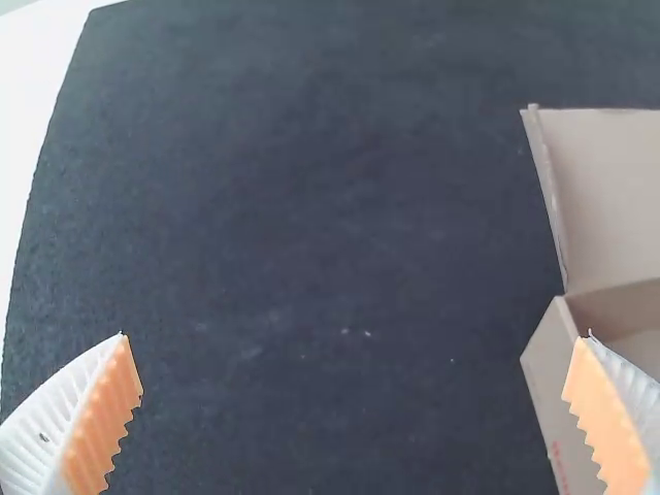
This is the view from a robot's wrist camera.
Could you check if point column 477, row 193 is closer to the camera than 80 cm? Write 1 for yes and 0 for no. 1
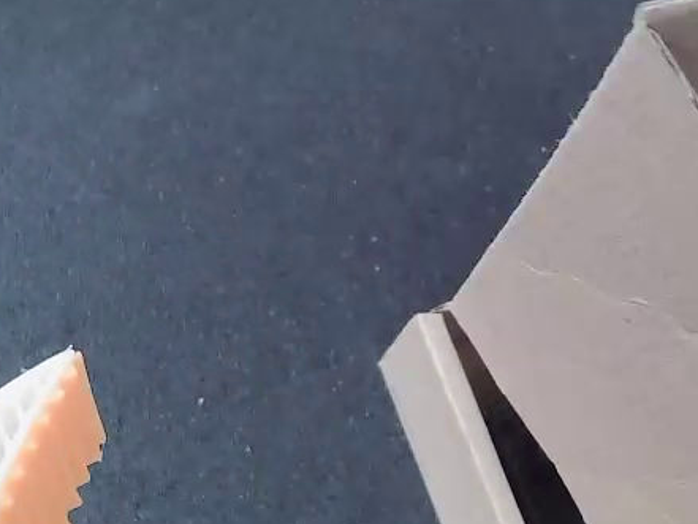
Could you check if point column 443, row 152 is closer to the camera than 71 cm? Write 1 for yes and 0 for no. 1
